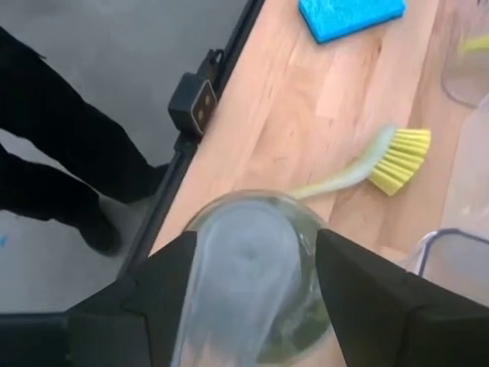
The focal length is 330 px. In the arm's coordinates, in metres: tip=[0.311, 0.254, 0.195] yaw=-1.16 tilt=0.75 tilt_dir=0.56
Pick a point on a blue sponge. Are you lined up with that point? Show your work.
Blue sponge: pixel (336, 16)
Where the gripper would land, going straight down: (270, 291)
Gap right in the image ≈ 0.088 m
Gap up in the image ≈ 0.298 m
Image right, in the arm's axes = (cos(yaw), sin(yaw)) = (cos(-1.16), sin(-1.16)) = (0.399, -0.917)
Image up, in the arm's axes = (-sin(yaw), cos(yaw)) = (0.917, 0.399)
Move = gap right * image right + gap up * image up = 0.088 * (0.399, -0.917) + 0.298 * (0.917, 0.399) = (0.308, 0.038) m
New position = tip + move = (0.311, 0.254) + (0.308, 0.038) = (0.619, 0.292) m
Distance to move = sqrt(0.308^2 + 0.038^2) = 0.310 m
Lined up (within 0.02 m)? 0.310 >= 0.02, so no
